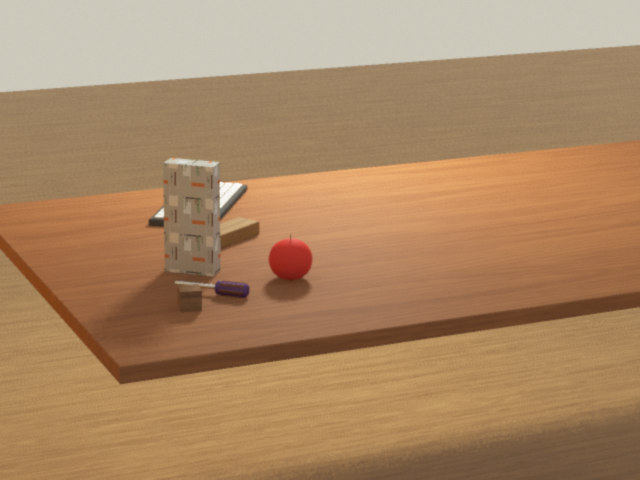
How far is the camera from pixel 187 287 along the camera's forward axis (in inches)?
110.73

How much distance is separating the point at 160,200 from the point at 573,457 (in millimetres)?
1127

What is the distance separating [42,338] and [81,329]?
179.6 centimetres

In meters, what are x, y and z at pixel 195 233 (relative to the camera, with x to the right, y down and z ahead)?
(-0.222, -0.012, 2.972)

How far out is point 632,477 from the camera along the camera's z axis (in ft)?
12.14

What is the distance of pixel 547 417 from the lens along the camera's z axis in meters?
4.02

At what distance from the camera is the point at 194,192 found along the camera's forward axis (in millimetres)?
2950

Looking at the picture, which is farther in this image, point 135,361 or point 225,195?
point 225,195

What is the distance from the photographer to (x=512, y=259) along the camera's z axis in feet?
10.20

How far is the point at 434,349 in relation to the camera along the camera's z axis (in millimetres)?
4452

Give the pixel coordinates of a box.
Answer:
(191, 216)

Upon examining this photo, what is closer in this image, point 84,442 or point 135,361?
point 135,361

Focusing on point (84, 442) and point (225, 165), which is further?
point (225, 165)

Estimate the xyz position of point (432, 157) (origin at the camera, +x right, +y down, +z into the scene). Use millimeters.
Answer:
(437, -320, 6471)

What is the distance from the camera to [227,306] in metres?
2.83

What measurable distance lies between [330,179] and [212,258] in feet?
2.38

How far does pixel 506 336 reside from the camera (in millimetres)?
4556

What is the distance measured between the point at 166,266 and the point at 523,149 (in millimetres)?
3790
